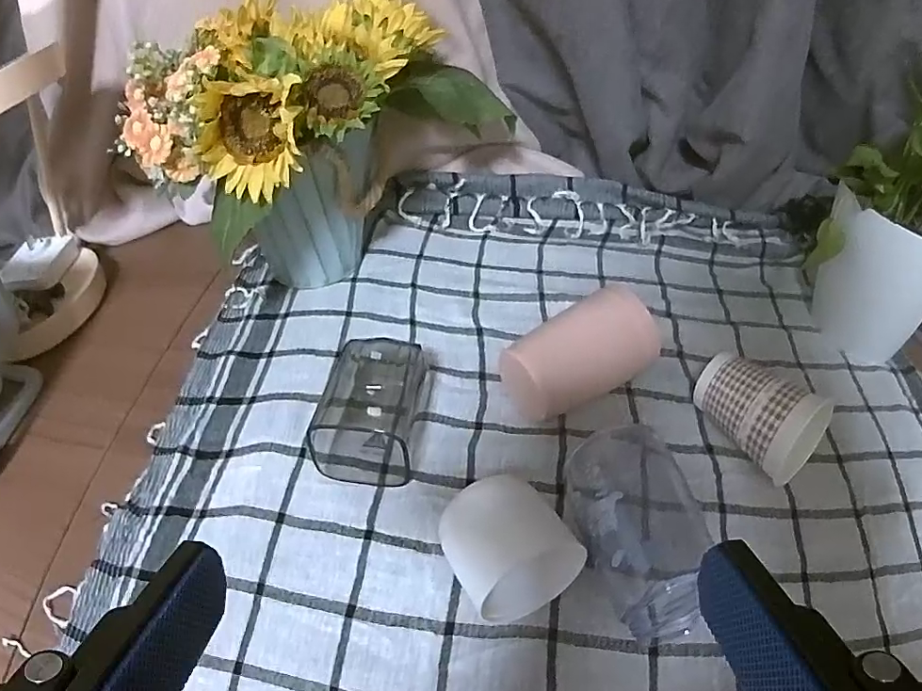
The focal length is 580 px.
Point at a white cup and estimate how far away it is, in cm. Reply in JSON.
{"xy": [511, 559], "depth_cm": 28.4}
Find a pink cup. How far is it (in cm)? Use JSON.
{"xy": [582, 352], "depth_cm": 40.3}
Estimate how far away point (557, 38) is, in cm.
48.4
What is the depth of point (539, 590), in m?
0.32
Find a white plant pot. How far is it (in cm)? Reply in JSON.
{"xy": [879, 280], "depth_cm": 41.1}
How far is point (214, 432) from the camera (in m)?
0.42
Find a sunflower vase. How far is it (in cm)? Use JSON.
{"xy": [314, 233], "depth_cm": 49.9}
